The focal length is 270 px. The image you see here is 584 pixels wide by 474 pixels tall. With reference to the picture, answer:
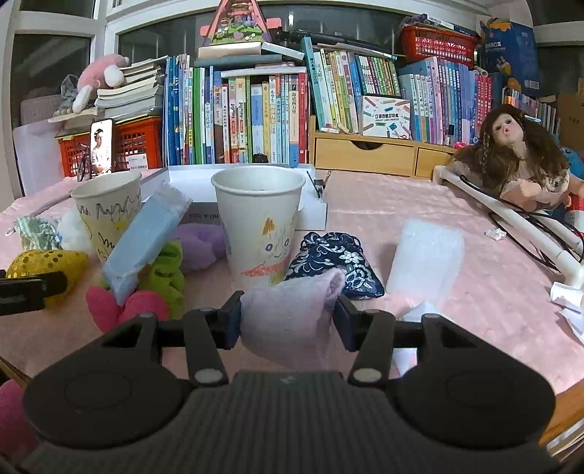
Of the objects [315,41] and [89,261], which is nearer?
[89,261]

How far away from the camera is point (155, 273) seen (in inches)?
6.56

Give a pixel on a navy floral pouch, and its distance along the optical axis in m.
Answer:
(337, 261), 0.215 m

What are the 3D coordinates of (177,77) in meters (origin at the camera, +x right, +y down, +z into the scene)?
(-0.264, -0.369, 0.528)

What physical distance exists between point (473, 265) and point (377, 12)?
32.32 inches

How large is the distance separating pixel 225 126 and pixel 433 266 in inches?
22.70

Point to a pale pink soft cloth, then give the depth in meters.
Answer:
[288,321], 0.111 meters

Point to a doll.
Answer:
(518, 157)

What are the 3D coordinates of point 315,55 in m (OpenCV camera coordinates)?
(0.064, -0.431, 0.561)

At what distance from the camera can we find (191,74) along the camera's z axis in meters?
0.536

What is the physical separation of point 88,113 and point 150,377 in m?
0.739

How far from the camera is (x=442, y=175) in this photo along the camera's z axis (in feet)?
1.731

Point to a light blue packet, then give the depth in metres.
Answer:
(140, 243), 0.158 metres

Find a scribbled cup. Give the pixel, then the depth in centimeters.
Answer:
[106,215], 20.0 centimeters

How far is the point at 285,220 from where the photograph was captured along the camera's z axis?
8.07 inches

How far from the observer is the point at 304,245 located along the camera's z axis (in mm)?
237

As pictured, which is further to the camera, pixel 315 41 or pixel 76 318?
pixel 315 41

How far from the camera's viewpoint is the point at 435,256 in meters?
0.185

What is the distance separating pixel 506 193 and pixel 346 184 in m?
0.295

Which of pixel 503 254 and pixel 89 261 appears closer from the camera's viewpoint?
pixel 89 261

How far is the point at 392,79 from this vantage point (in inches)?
22.24

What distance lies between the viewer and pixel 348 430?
39 mm
